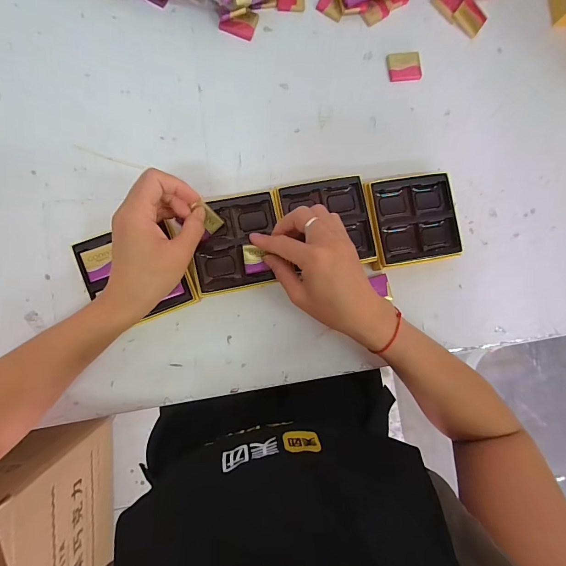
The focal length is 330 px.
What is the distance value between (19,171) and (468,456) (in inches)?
21.88

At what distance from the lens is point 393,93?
0.41m

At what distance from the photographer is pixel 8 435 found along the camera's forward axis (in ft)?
0.91

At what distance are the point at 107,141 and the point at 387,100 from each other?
33.0 cm

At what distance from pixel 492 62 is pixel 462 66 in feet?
0.13

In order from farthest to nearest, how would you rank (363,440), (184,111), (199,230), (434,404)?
(363,440) > (184,111) > (434,404) > (199,230)

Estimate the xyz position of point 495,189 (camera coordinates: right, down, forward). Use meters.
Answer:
(0.265, -0.116, 0.417)

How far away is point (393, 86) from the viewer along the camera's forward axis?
40.9 cm

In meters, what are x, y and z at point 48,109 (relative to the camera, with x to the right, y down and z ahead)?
(-0.257, -0.189, 0.366)

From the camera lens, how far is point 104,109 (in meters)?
0.37

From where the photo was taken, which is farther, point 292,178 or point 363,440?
point 363,440

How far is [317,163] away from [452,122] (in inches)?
7.03

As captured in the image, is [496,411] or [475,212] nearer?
[496,411]

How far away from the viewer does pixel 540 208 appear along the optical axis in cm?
41.9

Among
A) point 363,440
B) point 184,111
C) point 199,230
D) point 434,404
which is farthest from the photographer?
point 363,440

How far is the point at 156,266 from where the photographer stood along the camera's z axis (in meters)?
0.28

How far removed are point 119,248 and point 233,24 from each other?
30.0cm

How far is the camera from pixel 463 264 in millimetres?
403

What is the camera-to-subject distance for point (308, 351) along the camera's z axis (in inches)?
14.84

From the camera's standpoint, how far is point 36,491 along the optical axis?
2.229 feet

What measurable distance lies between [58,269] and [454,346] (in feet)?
1.48

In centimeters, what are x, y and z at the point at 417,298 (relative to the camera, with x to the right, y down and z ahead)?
(15.8, 1.9, 39.2)

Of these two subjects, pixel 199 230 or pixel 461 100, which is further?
pixel 461 100
